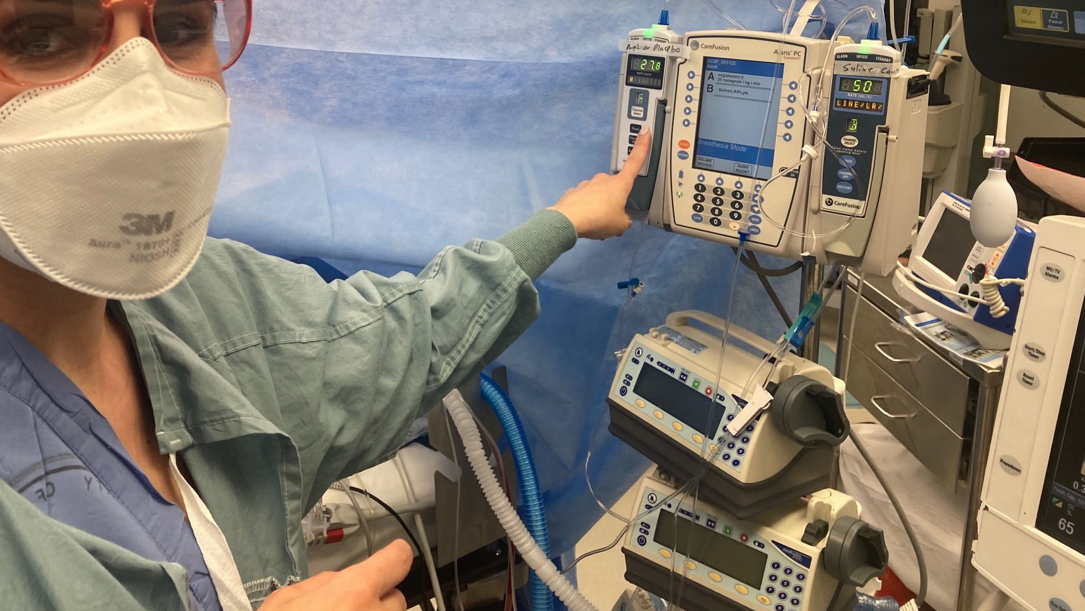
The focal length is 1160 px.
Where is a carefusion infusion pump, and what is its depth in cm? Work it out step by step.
Location: (791, 146)
Opposite edges: (618, 118), (920, 166)
Size in pixels = √((920 - 618)² + (166 - 118)²) = 306 px
Physical size ≈ 32.9 cm
Depth = focal length · physical size / size in pixels = 1160 · 32.9 / 306 = 124.7 cm
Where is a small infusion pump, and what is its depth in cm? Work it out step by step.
Location: (708, 411)
Opposite edges: (620, 367), (830, 456)
Size in pixels = √((830 - 620)² + (456 - 367)²) = 228 px
Physical size ≈ 24.9 cm
Depth = focal length · physical size / size in pixels = 1160 · 24.9 / 228 = 126.7 cm
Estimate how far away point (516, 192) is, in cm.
146.5
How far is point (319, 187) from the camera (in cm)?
140.7
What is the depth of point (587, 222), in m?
1.333
